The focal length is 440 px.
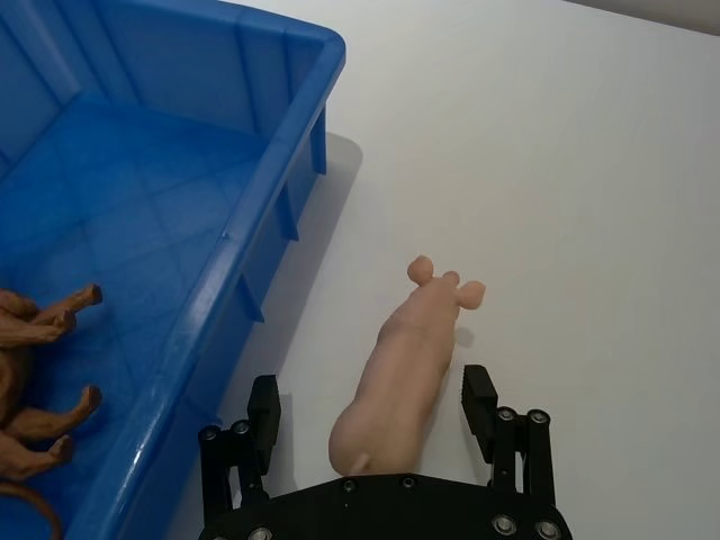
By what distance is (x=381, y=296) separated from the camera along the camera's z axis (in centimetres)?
21.7

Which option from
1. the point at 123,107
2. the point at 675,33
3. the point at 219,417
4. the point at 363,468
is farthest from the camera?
the point at 675,33

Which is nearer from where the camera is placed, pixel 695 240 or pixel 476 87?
pixel 695 240

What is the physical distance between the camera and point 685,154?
275 mm

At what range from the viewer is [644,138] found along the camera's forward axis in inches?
11.03

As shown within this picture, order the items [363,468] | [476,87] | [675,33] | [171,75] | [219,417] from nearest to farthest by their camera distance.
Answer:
[363,468] < [219,417] < [171,75] < [476,87] < [675,33]

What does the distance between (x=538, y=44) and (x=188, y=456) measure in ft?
1.129

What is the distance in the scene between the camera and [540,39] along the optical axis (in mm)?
325

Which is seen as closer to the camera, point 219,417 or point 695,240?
point 219,417

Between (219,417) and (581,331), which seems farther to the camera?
(581,331)

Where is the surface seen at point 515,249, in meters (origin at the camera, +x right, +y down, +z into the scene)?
(0.084, -0.011, 0.235)

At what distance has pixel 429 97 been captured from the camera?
290mm

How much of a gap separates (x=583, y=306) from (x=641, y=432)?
61 mm

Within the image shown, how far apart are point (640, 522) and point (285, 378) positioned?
0.154 m

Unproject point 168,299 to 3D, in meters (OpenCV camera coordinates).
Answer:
(-0.089, 0.014, 0.208)

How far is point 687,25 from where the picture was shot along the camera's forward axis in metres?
0.345

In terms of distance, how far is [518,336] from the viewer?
0.210m

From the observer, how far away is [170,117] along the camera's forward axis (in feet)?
0.857

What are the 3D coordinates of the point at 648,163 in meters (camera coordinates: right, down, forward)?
(0.179, -0.066, 0.270)

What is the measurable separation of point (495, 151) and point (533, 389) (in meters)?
0.145

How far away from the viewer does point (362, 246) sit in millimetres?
231

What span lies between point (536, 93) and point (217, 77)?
205 mm

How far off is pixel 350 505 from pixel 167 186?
7.71 inches
